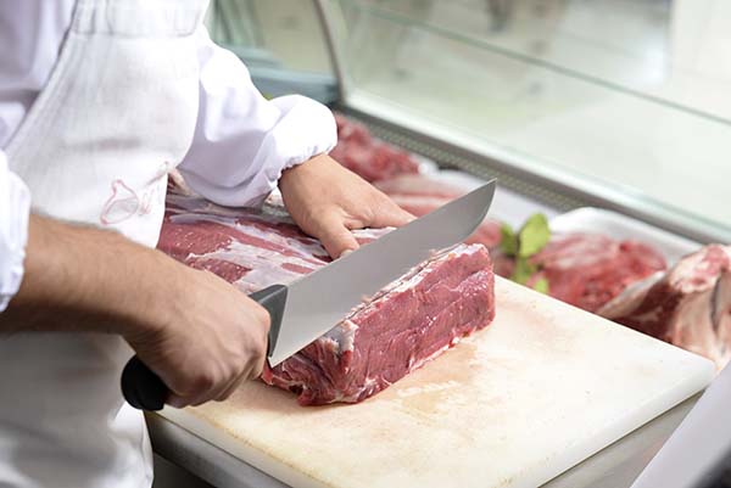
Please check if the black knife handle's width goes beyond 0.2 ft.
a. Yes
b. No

b. No

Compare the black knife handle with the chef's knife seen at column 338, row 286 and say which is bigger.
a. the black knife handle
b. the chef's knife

b. the chef's knife

